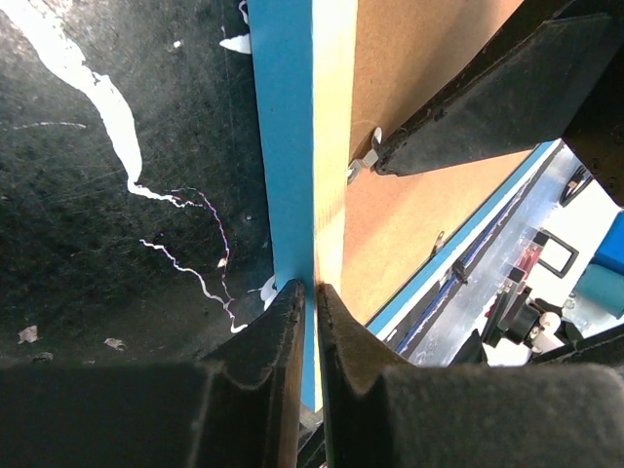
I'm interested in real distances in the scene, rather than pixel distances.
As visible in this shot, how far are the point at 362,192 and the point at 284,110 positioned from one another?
0.07 metres

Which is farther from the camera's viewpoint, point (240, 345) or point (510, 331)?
point (510, 331)

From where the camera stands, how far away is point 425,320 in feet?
1.34

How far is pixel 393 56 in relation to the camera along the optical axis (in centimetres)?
13.2

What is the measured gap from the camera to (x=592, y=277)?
2.33 metres

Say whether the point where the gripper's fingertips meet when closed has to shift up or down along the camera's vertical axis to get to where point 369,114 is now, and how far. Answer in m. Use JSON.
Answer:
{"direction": "up", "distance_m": 0.058}

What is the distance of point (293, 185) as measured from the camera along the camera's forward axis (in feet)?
0.39

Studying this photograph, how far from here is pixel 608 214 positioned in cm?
227.5

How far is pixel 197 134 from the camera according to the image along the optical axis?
10.0 centimetres

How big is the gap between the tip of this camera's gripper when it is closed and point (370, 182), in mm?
47

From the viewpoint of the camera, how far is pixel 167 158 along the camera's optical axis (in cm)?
9.7

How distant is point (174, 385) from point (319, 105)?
80 mm

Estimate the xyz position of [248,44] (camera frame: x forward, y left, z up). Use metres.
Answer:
(0.099, 0.015, 0.044)

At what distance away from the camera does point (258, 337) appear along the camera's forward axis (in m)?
0.09

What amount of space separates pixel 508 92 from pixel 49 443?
0.471ft

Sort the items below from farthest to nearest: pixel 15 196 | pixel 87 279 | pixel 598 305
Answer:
pixel 598 305 > pixel 87 279 > pixel 15 196

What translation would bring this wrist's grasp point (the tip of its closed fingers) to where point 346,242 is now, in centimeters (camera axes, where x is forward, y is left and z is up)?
(2.5, -1.5, 1.6)

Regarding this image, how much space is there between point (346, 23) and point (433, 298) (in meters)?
0.33

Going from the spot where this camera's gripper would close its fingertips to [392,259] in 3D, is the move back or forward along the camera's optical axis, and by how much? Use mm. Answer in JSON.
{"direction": "forward", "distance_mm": 77}

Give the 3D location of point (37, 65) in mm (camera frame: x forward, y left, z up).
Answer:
(69, 45, 28)

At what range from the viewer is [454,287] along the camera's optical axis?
44.3cm

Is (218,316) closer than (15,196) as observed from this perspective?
No

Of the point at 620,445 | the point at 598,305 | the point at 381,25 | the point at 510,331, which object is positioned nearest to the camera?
the point at 620,445

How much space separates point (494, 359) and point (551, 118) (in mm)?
1227

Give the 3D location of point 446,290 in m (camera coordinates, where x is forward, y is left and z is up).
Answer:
(0.416, -0.133, -0.056)

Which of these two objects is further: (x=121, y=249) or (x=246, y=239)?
(x=246, y=239)
